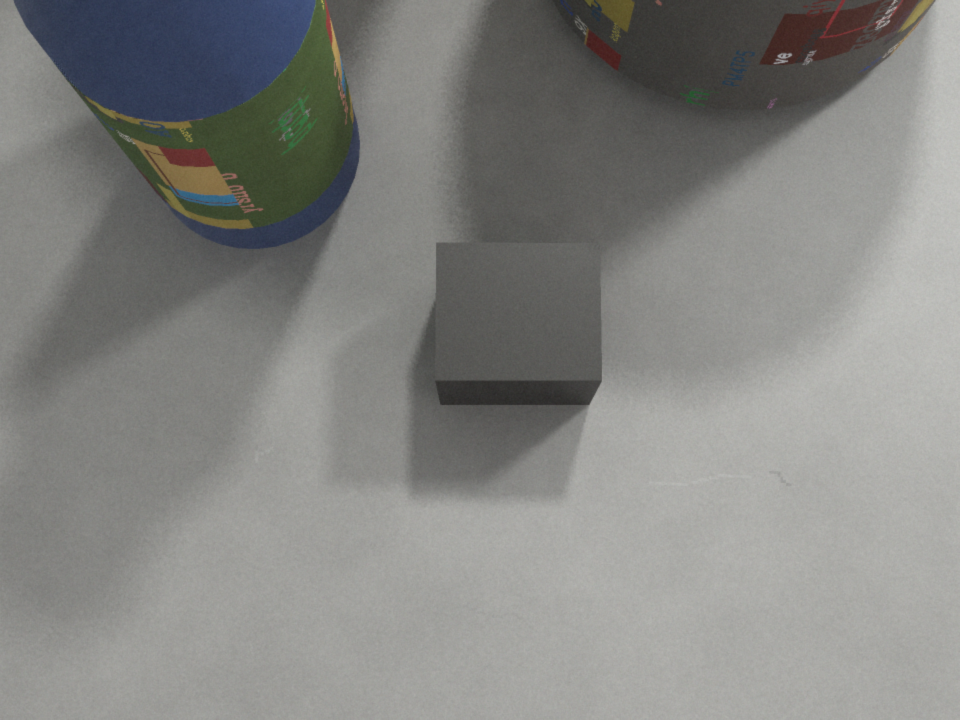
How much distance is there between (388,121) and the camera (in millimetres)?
274

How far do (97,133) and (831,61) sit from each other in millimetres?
147

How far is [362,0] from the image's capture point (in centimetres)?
27.9

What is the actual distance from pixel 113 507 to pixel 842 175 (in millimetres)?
160

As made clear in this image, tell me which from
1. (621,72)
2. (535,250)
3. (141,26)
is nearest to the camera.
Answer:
(141,26)

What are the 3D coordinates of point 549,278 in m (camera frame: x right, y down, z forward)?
(0.012, -0.015, 0.238)

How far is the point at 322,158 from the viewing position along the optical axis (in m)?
0.242

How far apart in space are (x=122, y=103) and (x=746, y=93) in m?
0.124

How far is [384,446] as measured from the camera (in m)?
0.262

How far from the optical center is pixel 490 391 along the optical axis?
247mm

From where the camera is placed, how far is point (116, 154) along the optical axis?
27.3 cm

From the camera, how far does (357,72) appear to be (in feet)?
0.905

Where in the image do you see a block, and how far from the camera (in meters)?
(518, 323), 0.237 meters

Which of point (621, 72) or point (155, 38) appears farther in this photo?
point (621, 72)

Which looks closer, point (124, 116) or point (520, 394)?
point (124, 116)

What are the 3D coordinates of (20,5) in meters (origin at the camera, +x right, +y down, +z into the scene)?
(-0.064, -0.050, 0.186)

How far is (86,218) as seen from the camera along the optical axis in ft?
0.887

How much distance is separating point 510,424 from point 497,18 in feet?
0.281
